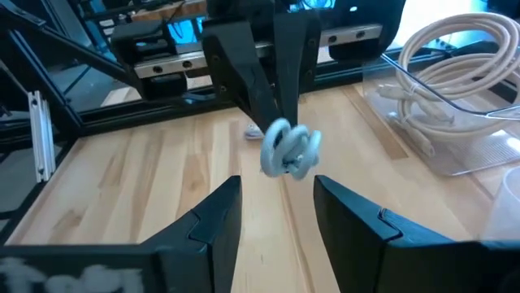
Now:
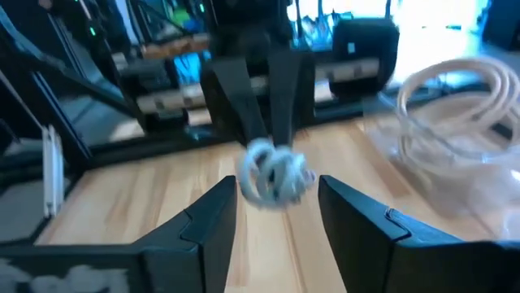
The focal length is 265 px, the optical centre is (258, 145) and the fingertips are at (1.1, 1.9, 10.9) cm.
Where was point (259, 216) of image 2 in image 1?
[256, 179]
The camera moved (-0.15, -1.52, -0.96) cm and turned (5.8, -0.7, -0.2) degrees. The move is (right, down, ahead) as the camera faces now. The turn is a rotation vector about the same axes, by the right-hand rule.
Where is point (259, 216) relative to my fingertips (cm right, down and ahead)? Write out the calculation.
Match in image 1: (256, 179)
Lens distortion: small
With the camera's turn undone = (256, 179) rotated by (-5.8, 0.7, 0.2) degrees = (259, 207)
Shift in y = 207 - 216 = -9 px, too small to triangulate
Depth by eye: about 35.5 cm
Right of the camera = (x - centre x) * depth / focal length = (259 - 258) * 35.5 / 265 = 0.1 cm
Down from the camera = (y - centre y) * depth / focal length = (216 - 145) * 35.5 / 265 = 9.5 cm
Offset = (right, down, depth) - fingertips = (0.1, 9.5, 35.5) - (1.1, 1.9, 10.9) = (-1.0, 7.6, 24.6) cm
Between the fingers? no
